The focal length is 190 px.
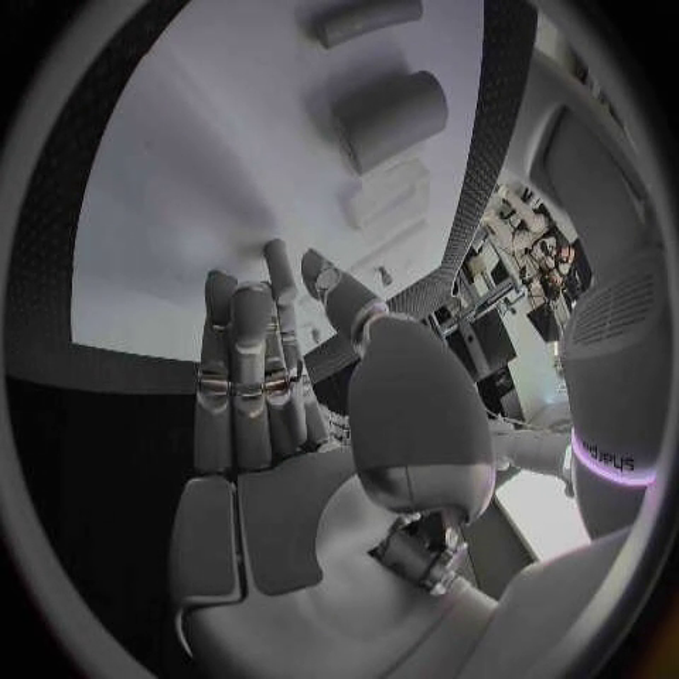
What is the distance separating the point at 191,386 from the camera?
27.8cm

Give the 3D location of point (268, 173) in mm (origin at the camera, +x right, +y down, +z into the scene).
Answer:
(-40, -80, 93)

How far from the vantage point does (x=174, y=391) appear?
10.21 inches

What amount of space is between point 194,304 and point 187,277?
32 mm

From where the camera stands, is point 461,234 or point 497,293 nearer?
point 461,234

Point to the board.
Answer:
[170,186]

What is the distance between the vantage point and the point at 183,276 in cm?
11.7

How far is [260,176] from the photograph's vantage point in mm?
93

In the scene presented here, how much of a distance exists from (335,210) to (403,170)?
59 mm

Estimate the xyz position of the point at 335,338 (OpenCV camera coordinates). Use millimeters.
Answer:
(2, 2, 408)

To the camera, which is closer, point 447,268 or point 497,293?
point 447,268

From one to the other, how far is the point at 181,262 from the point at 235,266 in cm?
4.4

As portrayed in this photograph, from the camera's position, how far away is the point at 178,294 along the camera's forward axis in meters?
0.127

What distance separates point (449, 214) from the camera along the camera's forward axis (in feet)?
0.642

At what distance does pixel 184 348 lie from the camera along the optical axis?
0.186 meters

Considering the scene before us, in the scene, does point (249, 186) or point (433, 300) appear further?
point (433, 300)

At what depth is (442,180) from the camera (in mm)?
145

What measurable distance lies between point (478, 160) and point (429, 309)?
1.605ft
